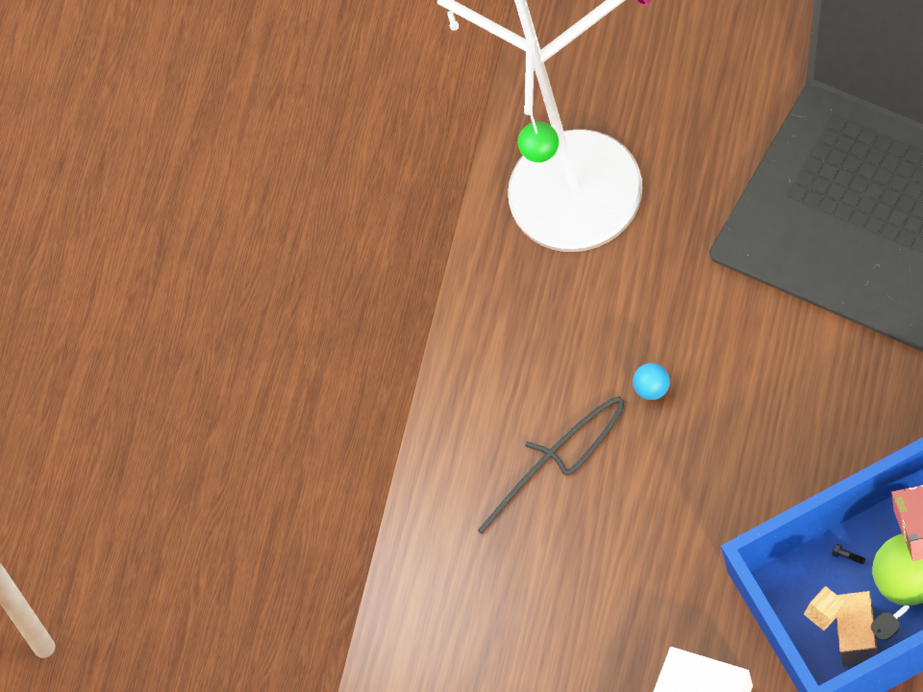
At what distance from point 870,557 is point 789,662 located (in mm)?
176

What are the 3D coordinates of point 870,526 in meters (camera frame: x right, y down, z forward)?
(0.432, 0.190, 4.334)

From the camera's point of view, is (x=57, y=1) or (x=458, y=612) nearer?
(x=458, y=612)

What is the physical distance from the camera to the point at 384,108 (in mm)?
5379

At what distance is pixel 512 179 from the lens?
456.8 cm

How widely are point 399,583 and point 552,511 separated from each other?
181mm

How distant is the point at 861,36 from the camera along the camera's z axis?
4.469m

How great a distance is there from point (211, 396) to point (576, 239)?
0.862 metres

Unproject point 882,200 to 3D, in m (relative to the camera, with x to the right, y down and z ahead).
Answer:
(0.460, -0.159, 4.485)

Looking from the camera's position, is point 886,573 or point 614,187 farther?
point 614,187

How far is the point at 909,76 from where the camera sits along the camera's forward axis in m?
4.471

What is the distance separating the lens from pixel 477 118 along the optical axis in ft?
17.553

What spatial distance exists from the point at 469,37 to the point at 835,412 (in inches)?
46.45

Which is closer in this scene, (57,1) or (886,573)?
(886,573)

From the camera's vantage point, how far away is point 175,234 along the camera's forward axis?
5.347 metres

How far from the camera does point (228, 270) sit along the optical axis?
17.427ft

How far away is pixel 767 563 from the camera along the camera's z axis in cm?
433.4
